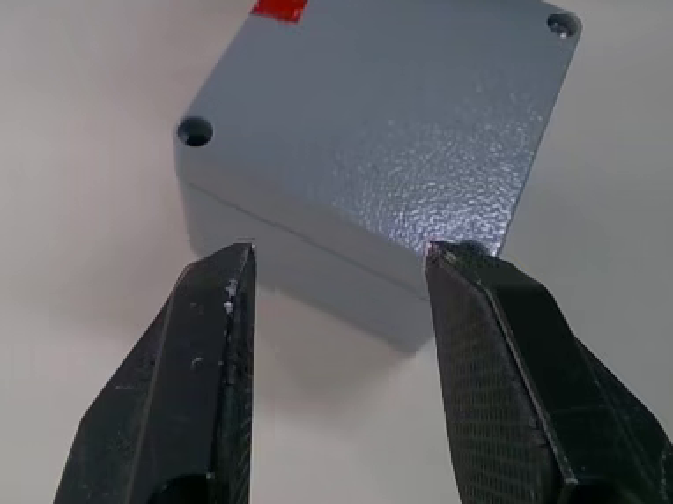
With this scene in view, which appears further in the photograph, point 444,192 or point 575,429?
point 444,192

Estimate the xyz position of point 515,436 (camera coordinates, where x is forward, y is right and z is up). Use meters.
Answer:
(0.068, 0.017, -0.017)

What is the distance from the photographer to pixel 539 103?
15.9 cm

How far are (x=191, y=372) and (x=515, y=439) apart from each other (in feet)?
0.103

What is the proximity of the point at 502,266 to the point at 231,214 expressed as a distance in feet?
0.279

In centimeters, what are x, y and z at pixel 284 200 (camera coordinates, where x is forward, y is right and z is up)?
(14.4, -1.1, 1.1)

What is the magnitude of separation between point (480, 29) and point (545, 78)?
0.063 feet

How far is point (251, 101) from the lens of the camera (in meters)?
0.149

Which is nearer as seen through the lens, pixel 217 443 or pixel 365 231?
pixel 217 443

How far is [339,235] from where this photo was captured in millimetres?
148

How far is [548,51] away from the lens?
0.166 meters

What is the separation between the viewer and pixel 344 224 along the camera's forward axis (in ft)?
0.470

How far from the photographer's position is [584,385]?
0.069 metres

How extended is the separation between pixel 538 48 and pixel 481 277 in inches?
3.98

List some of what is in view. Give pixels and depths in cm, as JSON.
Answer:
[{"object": "lid", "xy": [390, 88], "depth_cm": 15.5}]

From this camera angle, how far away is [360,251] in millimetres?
151

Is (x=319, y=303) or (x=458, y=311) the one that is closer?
(x=458, y=311)

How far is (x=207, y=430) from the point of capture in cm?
6.1
